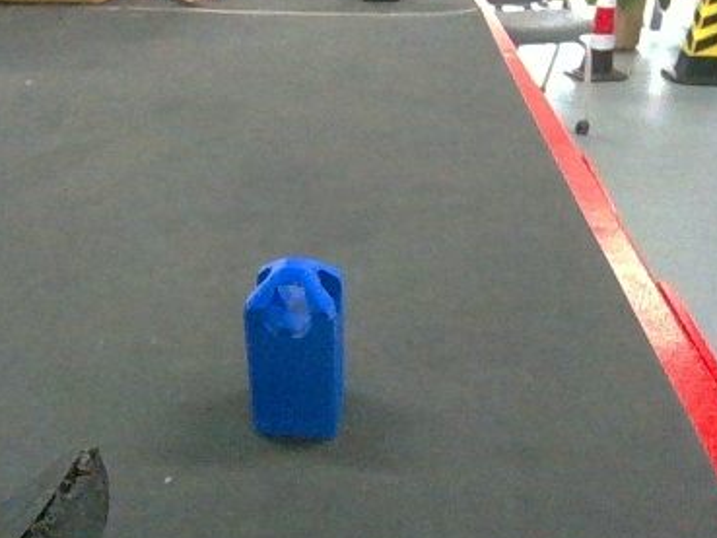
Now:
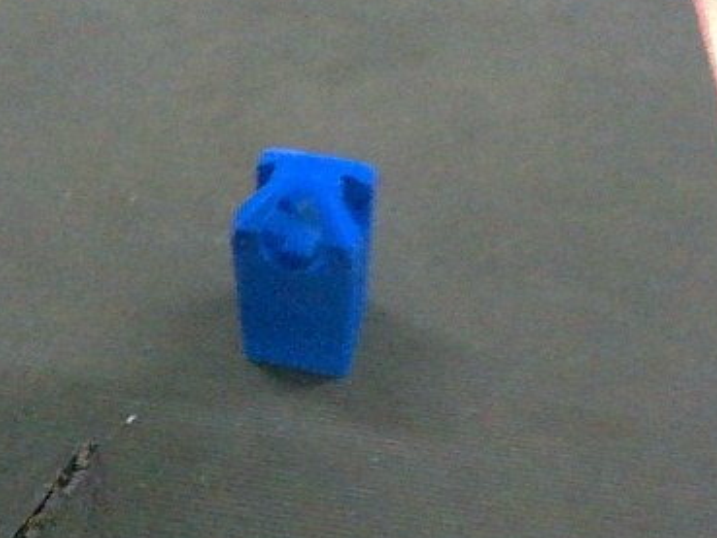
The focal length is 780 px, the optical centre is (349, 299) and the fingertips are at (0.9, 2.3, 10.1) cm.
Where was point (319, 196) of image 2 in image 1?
[305, 278]
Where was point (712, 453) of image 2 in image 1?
[628, 464]
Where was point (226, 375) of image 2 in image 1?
[240, 446]
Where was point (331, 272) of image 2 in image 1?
[319, 335]
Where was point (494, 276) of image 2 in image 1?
[441, 367]
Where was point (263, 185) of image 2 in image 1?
[263, 281]
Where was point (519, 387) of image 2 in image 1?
[471, 433]
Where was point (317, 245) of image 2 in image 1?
[306, 322]
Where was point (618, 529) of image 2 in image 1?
[564, 515]
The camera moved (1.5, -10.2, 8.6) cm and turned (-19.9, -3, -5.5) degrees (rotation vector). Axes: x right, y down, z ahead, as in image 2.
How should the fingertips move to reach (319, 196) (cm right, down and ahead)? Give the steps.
Same point in image 1: (305, 278)
Lens distortion: small
Corrected for the turn = (305, 278) rotated by (19.9, 3, 5.5) degrees = (361, -9)
Parallax in y = -9 - 196 = -205 px
Pixels from centre = -9 - 299 = -308 px
Depth = (focal length * move down - pixels from centre * move ahead) / parallax = (780 * (-10.2) - (-308) * 8.6) / (-205) = (-7956 - (-2648.8)) / (-205) = -5307.2 / (-205) = 25.9 cm
Right of the camera = (x - centre x) * depth / focal length = (319 - 349) * 25.9 / 780 = -1.0 cm
Down from the camera = (y - centre y) * depth / focal length = (196 - 299) * 25.9 / 780 = -3.4 cm
From the fingertips = (right, down, depth) - fingertips = (-1.0, -3.4, 25.9) - (0.9, 2.3, 10.1) = (-1.9, -5.7, 15.8) cm
Between the fingers? no
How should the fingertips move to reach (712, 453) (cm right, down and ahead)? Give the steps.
Same point in image 1: (628, 464)
Lens distortion: small
Corrected for the turn = (628, 464) rotated by (19.9, 3, 5.5) degrees = (665, 219)
Parallax in y = 219 - 453 = -234 px
Pixels from centre = 219 - 299 = -80 px
Depth = (focal length * move down - pixels from centre * move ahead) / parallax = (780 * (-10.2) - (-80) * 8.6) / (-234) = (-7956 - (-688)) / (-234) = -7268 / (-234) = 31.1 cm
Right of the camera = (x - centre x) * depth / focal length = (712 - 349) * 31.1 / 780 = 14.5 cm
Down from the camera = (y - centre y) * depth / focal length = (453 - 299) * 31.1 / 780 = 6.1 cm
From the fingertips = (right, down, depth) - fingertips = (14.5, 6.1, 31.1) - (0.9, 2.3, 10.1) = (13.6, 3.8, 21.0) cm
Between the fingers? no
